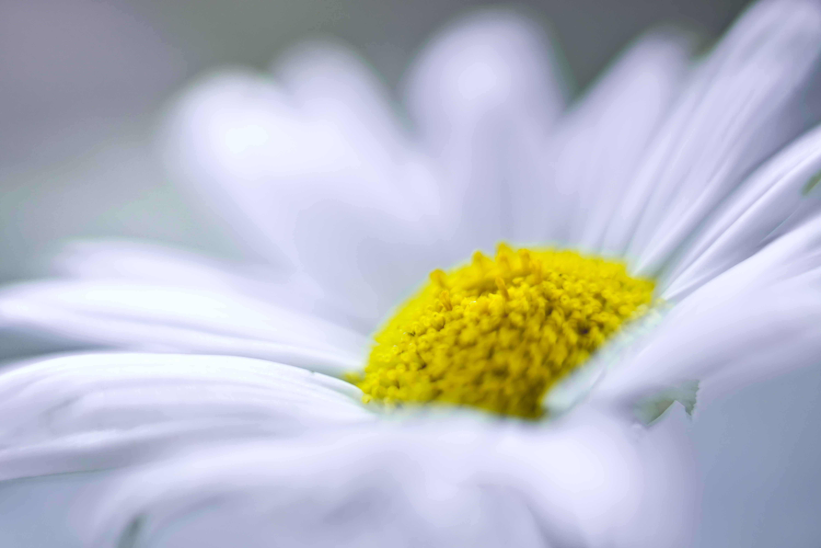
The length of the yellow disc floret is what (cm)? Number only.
1.3
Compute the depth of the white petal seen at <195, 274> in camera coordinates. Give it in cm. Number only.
6.3
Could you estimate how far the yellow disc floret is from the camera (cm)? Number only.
4.9
